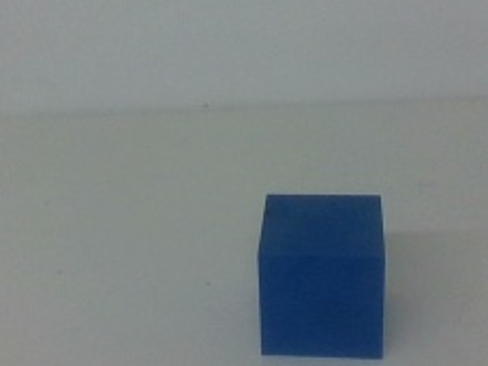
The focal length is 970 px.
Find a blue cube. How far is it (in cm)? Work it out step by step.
Location: (322, 247)
Opposite edges: (321, 195), (321, 356)
Size in pixels = 356 - 195 = 161 px
Real size ~ 6.9 cm
Distance = focal length * real size / size in pixels = 970 * 6.9 / 161 = 41.6 cm
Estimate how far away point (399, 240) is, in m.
0.491
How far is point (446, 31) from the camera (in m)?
0.624
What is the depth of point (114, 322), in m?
0.447
